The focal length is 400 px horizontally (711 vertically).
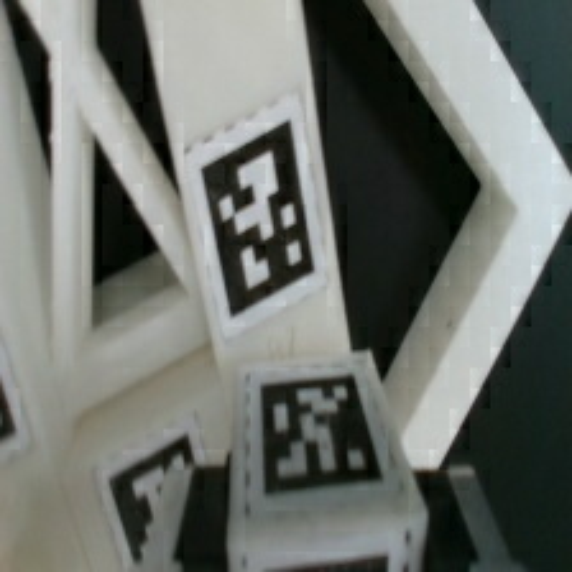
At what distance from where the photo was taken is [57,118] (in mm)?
101

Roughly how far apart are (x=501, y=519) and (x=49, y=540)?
228mm

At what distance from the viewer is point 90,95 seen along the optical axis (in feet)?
0.336

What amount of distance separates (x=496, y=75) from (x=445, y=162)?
0.037 meters

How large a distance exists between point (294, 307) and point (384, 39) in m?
0.107

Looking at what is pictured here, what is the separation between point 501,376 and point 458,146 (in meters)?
0.078

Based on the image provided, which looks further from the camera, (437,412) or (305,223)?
(437,412)

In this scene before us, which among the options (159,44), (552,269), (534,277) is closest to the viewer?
(159,44)

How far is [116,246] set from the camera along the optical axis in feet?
0.604

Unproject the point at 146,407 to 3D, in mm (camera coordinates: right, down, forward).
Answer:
(-38, 19, 106)

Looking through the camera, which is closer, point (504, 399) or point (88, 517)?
point (88, 517)

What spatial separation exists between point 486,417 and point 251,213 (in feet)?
0.574

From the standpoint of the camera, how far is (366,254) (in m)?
0.196

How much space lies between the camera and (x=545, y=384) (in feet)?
0.720

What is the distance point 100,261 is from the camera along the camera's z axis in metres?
0.185

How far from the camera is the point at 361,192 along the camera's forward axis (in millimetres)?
190

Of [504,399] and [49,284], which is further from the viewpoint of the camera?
[504,399]

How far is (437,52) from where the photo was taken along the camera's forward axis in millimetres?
154

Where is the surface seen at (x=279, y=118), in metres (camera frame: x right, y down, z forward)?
(-0.003, -0.022, 0.098)

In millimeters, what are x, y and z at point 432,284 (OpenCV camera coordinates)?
(71, 1, 201)

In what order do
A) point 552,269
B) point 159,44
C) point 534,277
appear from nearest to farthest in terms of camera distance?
point 159,44 → point 534,277 → point 552,269

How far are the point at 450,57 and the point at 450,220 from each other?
0.055 m

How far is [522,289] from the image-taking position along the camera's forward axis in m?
0.175
